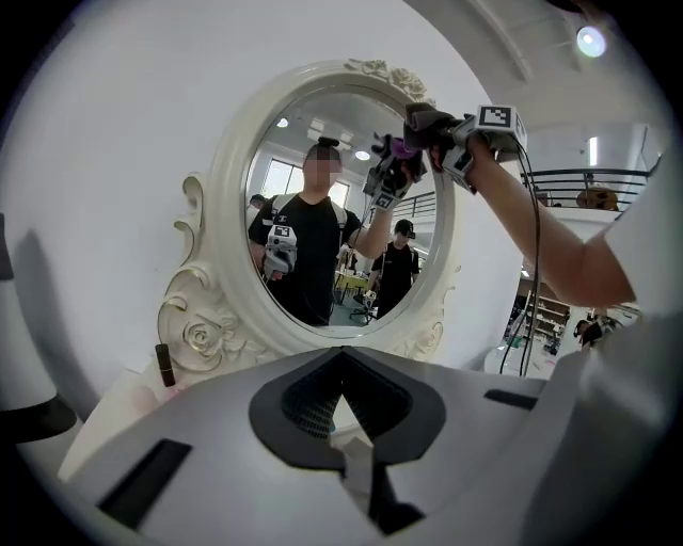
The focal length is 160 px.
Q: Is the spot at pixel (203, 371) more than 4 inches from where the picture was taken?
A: Yes
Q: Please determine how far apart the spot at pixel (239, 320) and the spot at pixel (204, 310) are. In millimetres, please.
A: The distance is about 55 millimetres.
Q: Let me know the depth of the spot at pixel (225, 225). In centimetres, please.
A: 18.2 centimetres, roughly.
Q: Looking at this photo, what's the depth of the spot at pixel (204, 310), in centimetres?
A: Somewhere near 19.3 centimetres.
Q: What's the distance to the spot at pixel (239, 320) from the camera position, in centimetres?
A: Somewhere near 21.6 centimetres.
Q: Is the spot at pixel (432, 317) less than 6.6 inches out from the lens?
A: No
